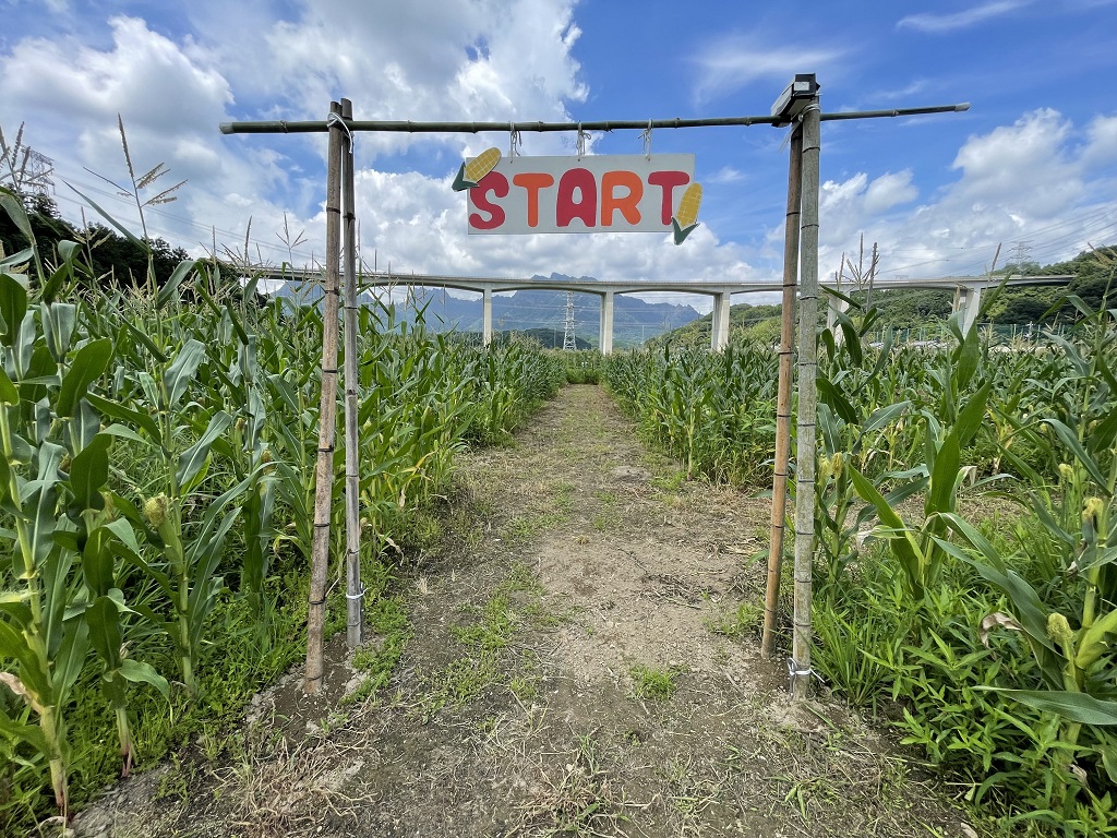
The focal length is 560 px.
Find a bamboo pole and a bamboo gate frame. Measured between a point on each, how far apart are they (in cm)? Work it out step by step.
Bamboo pole: pixel (575, 124), depth ~ 213.8 cm
Bamboo gate frame: pixel (806, 352), depth ~ 196.6 cm
Offset across the image ~ 120.8 cm
Depth offset = 213.8 - 196.6 = 17.2 cm
Total distance = sqrt(offset across the image**2 + depth offset**2) = sqrt(120.8**2 + 17.2**2) = 122.0 cm
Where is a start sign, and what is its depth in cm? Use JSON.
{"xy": [580, 193], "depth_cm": 224.0}
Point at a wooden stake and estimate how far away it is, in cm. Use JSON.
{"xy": [804, 404], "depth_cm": 200.3}
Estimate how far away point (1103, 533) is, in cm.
158.5
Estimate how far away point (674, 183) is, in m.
2.251
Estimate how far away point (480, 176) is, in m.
2.279
